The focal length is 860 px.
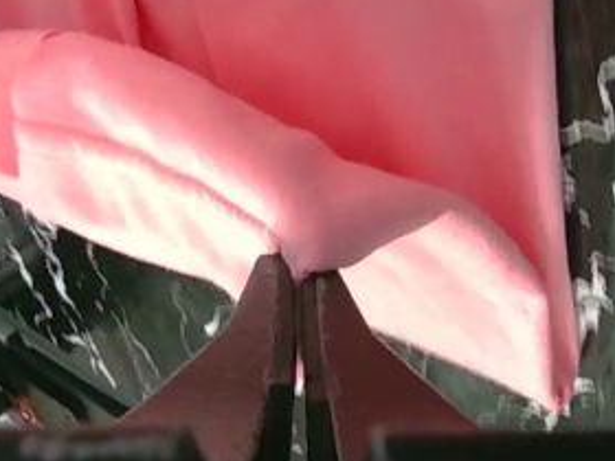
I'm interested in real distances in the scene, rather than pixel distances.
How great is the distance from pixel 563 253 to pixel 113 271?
239 millimetres

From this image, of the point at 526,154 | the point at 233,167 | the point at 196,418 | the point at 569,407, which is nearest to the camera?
the point at 196,418

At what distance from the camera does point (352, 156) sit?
0.746 feet

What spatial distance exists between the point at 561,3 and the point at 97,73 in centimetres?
10.2

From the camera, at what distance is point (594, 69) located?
0.17 m

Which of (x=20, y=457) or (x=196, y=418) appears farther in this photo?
(x=196, y=418)

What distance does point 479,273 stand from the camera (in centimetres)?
20.2

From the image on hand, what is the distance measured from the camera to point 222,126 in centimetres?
17.4

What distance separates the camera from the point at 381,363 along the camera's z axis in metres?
0.10

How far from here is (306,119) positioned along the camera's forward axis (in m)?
0.23

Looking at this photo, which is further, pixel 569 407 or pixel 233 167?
pixel 569 407

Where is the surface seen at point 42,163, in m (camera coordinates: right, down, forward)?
(-0.064, -0.016, 0.206)

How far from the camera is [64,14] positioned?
0.872 feet

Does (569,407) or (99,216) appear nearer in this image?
(99,216)

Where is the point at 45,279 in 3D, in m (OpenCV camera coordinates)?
(-0.139, 0.026, 0.460)

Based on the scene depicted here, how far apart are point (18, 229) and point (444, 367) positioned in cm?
25.0

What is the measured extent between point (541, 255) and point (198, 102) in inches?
3.57

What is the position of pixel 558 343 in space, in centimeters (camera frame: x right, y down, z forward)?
(6.4, 2.8, 22.1)

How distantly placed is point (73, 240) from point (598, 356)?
0.823 ft

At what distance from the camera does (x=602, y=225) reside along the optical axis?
0.20 meters

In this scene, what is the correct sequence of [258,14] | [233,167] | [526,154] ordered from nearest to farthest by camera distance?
[233,167] < [526,154] < [258,14]

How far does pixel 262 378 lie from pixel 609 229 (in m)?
0.13

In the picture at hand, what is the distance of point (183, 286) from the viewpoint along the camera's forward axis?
0.36 m
